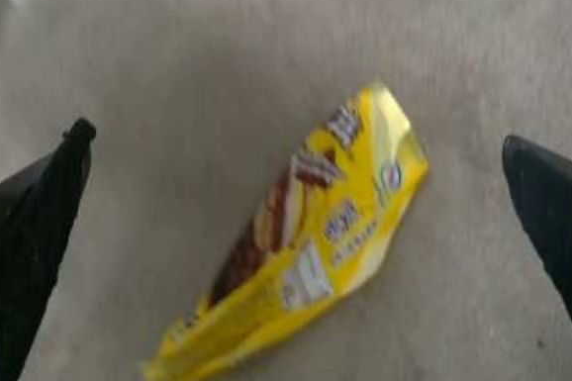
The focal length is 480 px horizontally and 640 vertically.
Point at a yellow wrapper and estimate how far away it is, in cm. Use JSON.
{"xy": [302, 239], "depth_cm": 27.3}
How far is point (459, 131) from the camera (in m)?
0.29
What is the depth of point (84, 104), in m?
0.35
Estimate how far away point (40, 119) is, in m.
0.35
